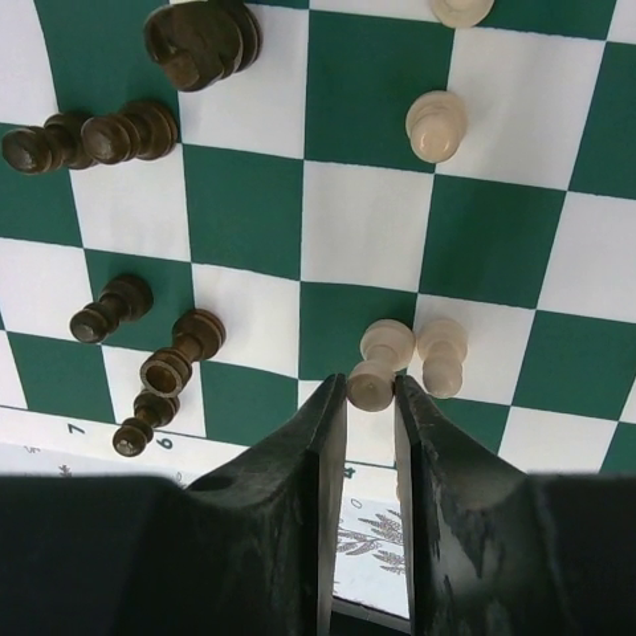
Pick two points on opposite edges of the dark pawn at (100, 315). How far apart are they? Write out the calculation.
Real size ≈ 2.8 cm
Endpoints: (73, 333), (147, 284)
Apparent size = √((147 − 73)² + (333 − 284)²) = 89 px
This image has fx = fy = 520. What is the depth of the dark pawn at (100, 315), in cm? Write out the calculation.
Depth = focal length × real size / apparent size = 520 × 2.8 / 89 = 16.4 cm
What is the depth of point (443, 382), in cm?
14.7
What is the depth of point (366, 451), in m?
0.196
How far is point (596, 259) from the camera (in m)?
0.152
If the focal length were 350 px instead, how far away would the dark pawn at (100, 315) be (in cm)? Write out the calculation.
Depth = focal length × real size / apparent size = 350 × 2.8 / 89 = 11.0 cm
